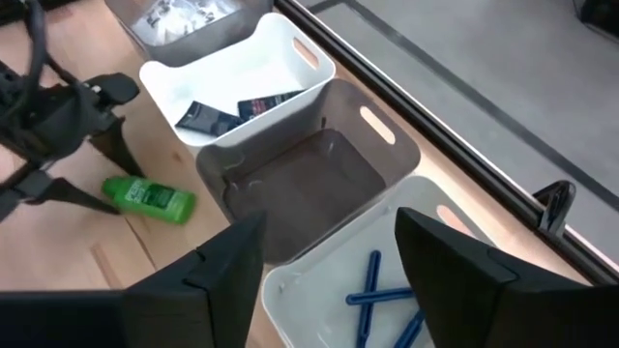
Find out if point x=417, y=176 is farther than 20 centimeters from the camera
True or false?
True.
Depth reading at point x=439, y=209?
Around 31.5 centimeters.
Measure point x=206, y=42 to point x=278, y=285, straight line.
~31.7 centimeters
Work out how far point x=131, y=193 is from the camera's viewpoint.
33.8 centimeters or so.
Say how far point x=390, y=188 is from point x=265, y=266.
~15.3 centimeters
